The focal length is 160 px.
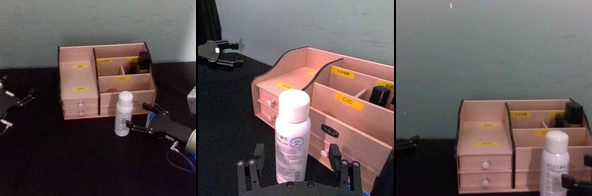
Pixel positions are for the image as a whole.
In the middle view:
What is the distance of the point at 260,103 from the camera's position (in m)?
0.37

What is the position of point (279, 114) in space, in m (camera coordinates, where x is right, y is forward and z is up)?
(-0.018, 0.182, -0.019)

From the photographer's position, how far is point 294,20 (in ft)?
1.76

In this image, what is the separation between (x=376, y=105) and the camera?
24.7 cm

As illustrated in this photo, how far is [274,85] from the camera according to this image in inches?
13.40

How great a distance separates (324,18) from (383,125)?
34.7 centimetres

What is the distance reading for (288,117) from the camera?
17.5 cm

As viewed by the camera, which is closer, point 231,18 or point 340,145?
point 340,145

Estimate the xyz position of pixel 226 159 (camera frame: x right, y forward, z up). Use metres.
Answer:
(-0.119, 0.271, -0.106)

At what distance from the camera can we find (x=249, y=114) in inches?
15.24

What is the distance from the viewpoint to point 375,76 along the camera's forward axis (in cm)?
33.7

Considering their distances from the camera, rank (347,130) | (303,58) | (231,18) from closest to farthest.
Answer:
(347,130) < (303,58) < (231,18)

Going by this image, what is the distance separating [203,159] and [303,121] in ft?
0.67

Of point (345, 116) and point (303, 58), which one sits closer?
point (345, 116)

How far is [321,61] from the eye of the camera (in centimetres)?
41.5

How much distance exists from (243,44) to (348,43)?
0.56m

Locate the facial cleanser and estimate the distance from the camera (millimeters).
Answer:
[292,137], 182 millimeters

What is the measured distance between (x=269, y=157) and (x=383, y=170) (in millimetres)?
176
